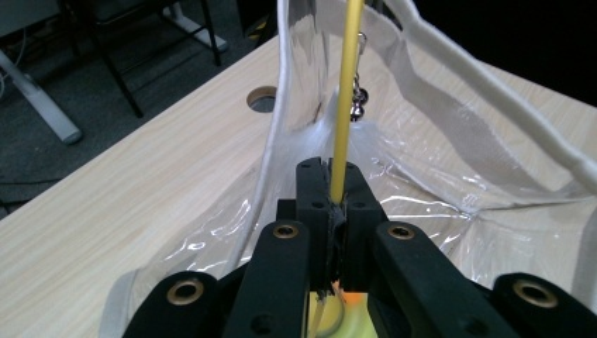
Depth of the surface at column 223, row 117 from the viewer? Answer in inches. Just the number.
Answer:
14.9
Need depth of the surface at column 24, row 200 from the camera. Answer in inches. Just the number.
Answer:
41.3
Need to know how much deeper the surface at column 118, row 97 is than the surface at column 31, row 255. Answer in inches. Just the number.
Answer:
41.0
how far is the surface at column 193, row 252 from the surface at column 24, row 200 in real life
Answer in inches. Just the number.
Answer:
45.1
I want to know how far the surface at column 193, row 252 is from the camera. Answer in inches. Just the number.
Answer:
11.1
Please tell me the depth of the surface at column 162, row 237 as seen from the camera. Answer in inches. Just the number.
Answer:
11.5
